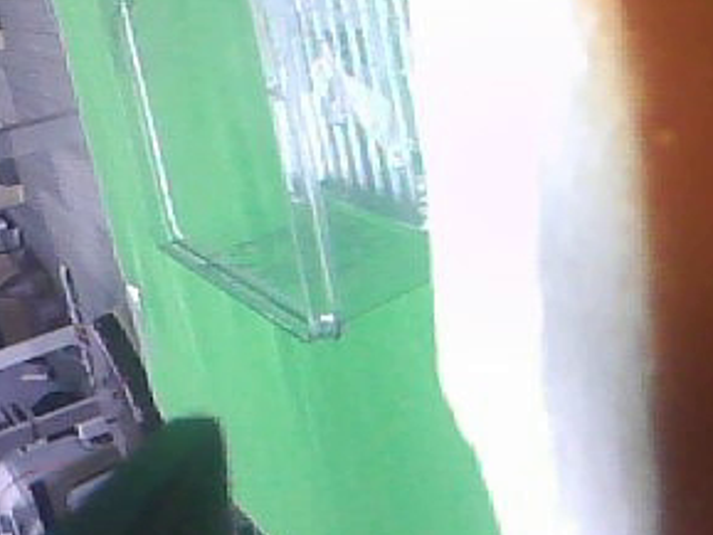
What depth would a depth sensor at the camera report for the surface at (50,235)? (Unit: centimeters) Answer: Seen from the camera, the surface at (50,235) lies at a depth of 505.1 centimeters.
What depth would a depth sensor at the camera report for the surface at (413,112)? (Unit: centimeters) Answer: Seen from the camera, the surface at (413,112) lies at a depth of 32.2 centimeters.
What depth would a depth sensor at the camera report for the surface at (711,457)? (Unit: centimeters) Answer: Seen from the camera, the surface at (711,457) lies at a depth of 9.7 centimeters.
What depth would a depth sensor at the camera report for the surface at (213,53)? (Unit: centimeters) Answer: Seen from the camera, the surface at (213,53) lies at a depth of 41.2 centimeters.
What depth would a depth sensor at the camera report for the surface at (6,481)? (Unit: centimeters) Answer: Seen from the camera, the surface at (6,481) lies at a depth of 360.1 centimeters.
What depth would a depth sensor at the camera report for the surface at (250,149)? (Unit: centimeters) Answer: Seen from the camera, the surface at (250,149) lies at a depth of 42.6 centimeters.
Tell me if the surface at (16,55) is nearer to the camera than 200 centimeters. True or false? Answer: false
